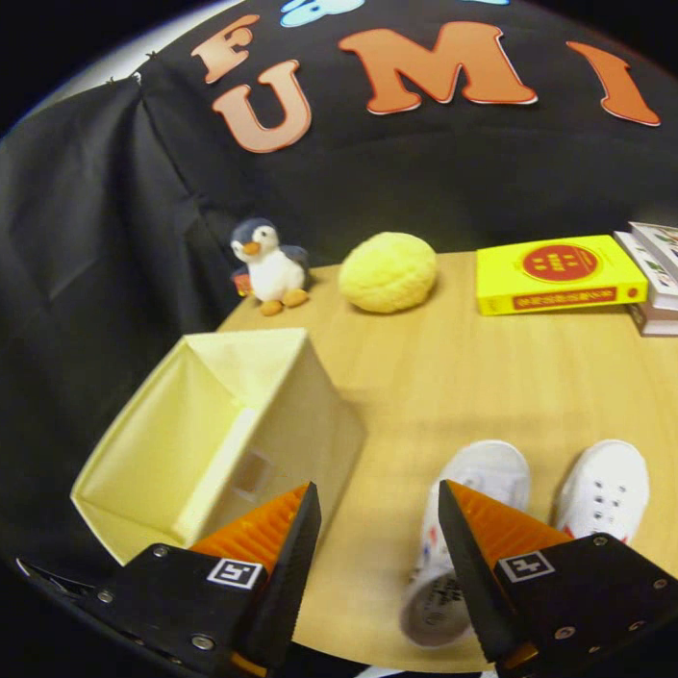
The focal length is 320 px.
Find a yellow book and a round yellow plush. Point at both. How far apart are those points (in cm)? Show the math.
Yellow book: at (569, 272), depth ≈ 40.4 cm
Round yellow plush: at (386, 280), depth ≈ 47.8 cm
Offset in the image plane ≈ 28.6 cm
Depth offset = 47.8 − 40.4 = 7.4 cm
Total distance = √(offset in the image plane² + depth offset²) = √(28.6² + 7.4²) = 29.5 cm
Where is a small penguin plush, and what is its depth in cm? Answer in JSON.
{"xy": [274, 261], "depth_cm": 60.0}
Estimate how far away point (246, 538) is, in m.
0.089
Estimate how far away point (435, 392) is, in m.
0.388
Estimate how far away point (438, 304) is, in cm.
52.4
